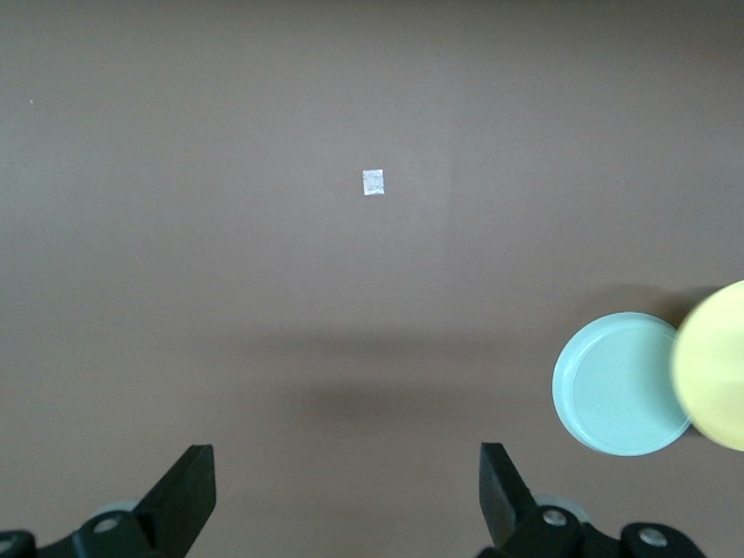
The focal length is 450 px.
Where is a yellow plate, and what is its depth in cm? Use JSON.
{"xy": [709, 348], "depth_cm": 51.5}
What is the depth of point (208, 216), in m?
0.549
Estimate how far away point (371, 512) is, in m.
0.576
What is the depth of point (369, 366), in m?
0.560
